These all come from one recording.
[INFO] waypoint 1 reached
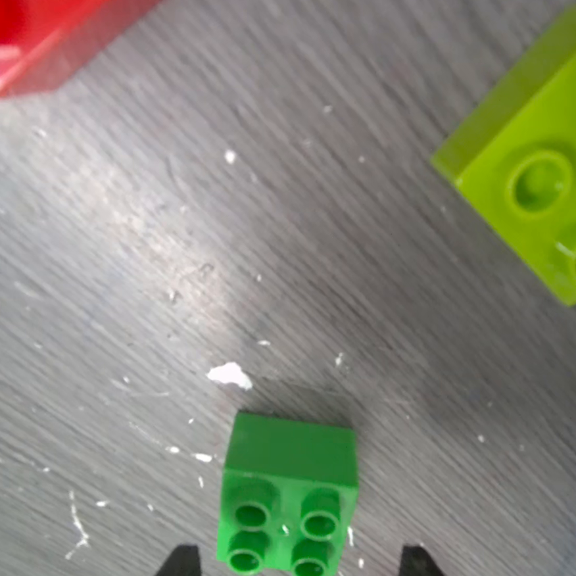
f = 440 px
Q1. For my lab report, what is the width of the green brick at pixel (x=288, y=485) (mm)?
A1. Around 32mm.

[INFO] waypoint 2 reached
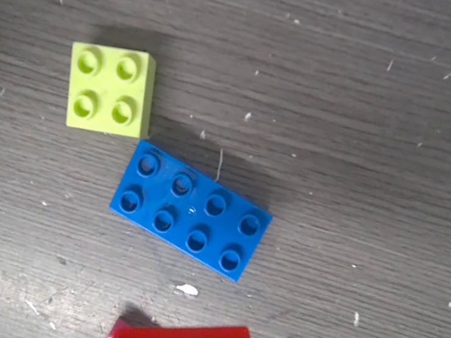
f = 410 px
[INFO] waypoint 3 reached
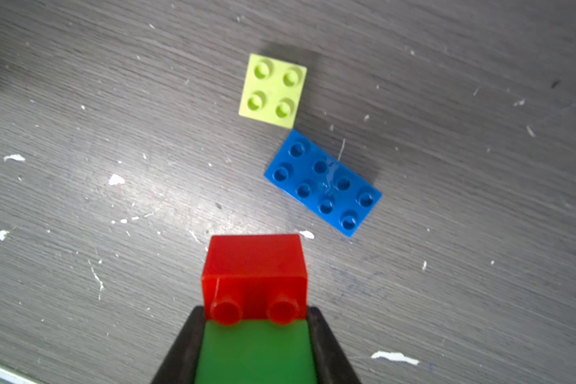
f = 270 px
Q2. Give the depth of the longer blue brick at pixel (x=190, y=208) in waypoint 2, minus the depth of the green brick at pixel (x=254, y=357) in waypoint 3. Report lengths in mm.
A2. 102mm.

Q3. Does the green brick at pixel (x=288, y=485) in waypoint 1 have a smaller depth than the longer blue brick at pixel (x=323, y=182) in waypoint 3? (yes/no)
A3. Yes.

